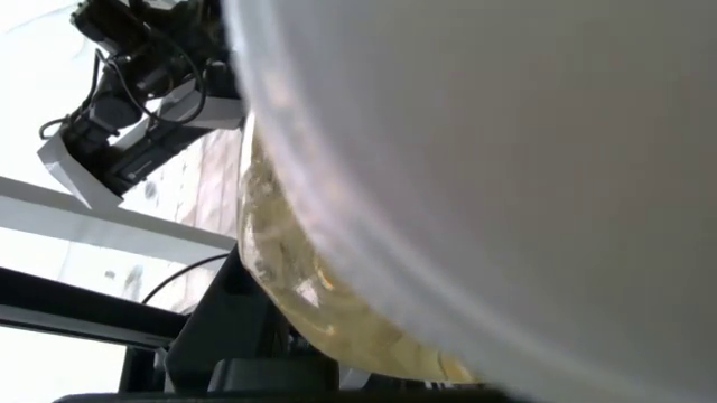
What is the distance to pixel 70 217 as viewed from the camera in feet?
4.58

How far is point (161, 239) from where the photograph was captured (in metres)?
1.64

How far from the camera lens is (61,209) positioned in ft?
4.45

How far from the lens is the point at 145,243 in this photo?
5.345 ft
